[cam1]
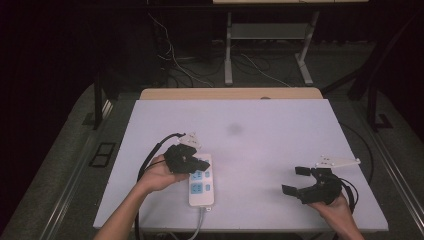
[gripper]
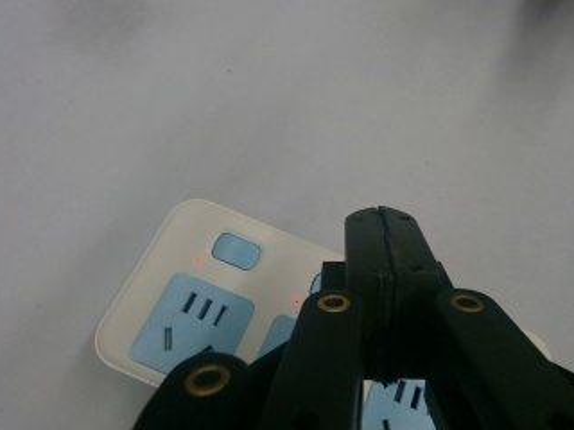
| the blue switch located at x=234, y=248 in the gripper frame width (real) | 12mm. |
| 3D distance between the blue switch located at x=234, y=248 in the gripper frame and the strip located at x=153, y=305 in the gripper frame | 36mm. |
